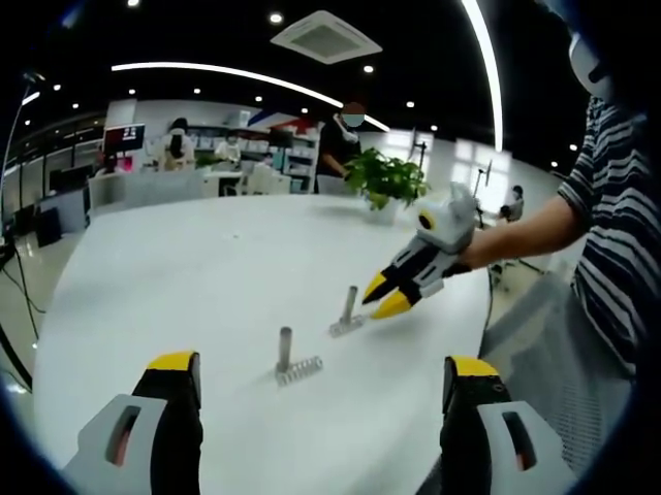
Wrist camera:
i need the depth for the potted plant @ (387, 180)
0.876 m
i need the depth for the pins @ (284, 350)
0.195 m
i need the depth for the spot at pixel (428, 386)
0.202 m
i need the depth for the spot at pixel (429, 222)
0.246 m
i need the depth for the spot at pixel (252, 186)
2.712 m
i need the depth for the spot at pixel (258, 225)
0.667 m
